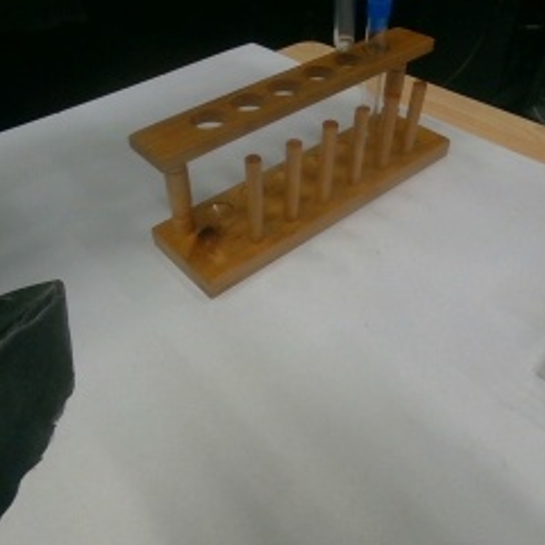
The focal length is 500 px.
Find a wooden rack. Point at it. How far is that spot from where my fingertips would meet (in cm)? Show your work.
Where the fingertips would meet: pixel (299, 300), depth ≈ 11.2 cm
Wooden rack: pixel (225, 235), depth ≈ 32.1 cm
Forward = object depth - fingertip depth = 32.1 - 11.2 = 20.9 cm
Right of the fingertips ≈ -3.1 cm
Down from the fingertips ≈ -3.0 cm
Total distance = √(forward² + right² + down²) = √(20.9² + (-3.1)² + (-3.0)²) = 21.3 cm
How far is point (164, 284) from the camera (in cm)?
31.2
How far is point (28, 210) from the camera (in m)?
0.372
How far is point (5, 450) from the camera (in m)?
0.067
